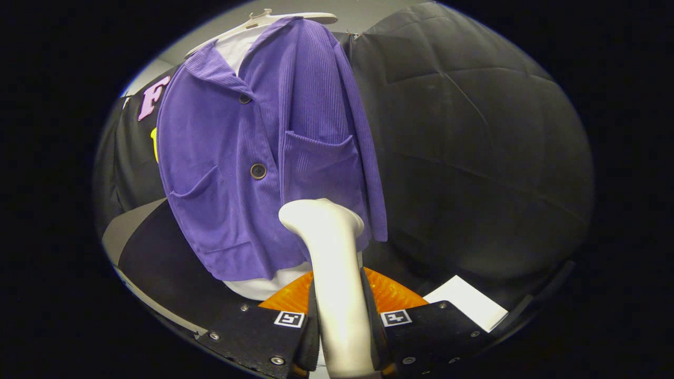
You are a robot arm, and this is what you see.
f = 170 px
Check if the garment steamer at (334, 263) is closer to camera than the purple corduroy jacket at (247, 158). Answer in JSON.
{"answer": true}
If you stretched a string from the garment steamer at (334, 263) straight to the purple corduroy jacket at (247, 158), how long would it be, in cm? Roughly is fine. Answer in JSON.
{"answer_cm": 19}
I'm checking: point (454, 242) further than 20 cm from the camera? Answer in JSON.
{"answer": true}
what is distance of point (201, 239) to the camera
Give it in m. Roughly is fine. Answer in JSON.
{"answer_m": 0.22}
